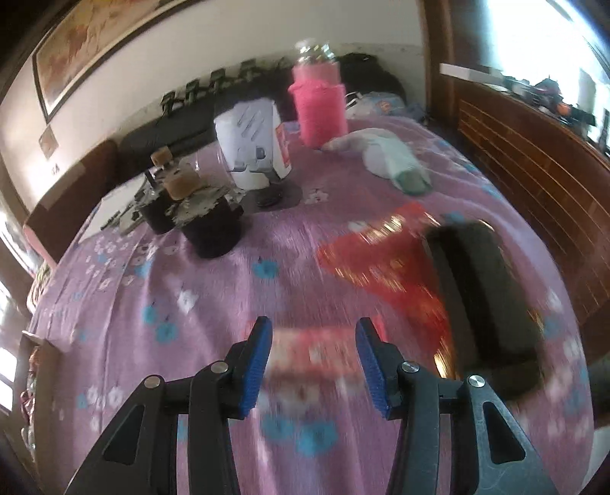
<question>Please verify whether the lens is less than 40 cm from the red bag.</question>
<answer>yes</answer>
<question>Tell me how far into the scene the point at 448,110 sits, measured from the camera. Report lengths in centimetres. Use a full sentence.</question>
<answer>In camera coordinates, the point at 448,110 has a depth of 87.6 cm.</answer>
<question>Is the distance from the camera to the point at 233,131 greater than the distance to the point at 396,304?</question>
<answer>yes</answer>
